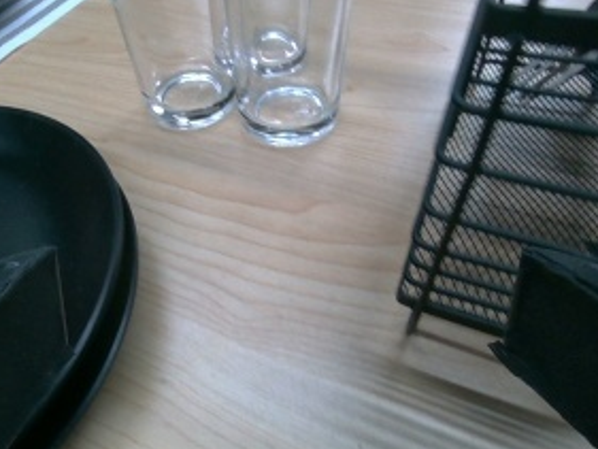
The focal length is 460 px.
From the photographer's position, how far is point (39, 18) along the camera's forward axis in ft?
1.197

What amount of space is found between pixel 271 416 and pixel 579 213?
166mm

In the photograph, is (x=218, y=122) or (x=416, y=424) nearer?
(x=416, y=424)

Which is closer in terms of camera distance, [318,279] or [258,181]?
[318,279]

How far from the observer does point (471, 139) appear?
0.850 feet

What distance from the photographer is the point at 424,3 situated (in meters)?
0.361

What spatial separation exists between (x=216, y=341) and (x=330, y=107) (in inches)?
5.45

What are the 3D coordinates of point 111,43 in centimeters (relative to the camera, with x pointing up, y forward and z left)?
(13.6, 33.5, 14.1)

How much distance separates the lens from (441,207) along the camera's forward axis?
228 millimetres

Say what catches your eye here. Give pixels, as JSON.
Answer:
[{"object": "black wire basket", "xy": [571, 139]}]

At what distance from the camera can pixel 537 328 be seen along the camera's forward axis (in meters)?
0.083

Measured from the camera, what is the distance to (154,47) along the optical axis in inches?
8.91

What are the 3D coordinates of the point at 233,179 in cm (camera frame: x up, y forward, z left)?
(2.3, 24.1, 3.5)

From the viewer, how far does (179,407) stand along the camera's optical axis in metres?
0.165

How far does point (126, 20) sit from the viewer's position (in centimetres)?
22.0

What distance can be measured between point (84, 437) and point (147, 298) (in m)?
0.059

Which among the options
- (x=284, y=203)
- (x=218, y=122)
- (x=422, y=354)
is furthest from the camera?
(x=218, y=122)

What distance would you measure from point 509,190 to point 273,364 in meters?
0.143
